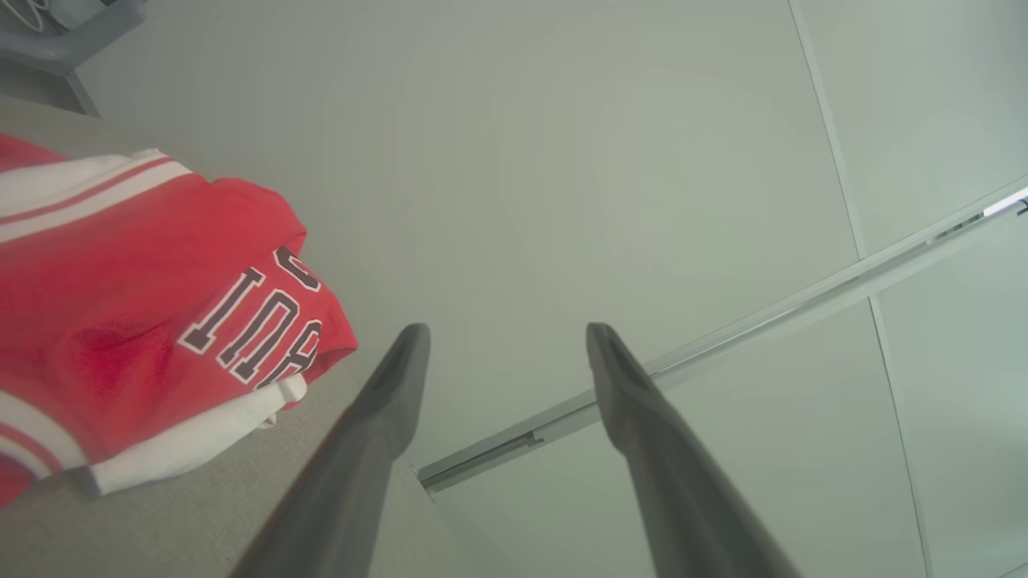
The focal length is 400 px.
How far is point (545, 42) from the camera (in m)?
0.650
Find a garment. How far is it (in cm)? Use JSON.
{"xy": [121, 322], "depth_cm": 16.0}
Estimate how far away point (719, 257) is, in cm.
73.9
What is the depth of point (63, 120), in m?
0.253
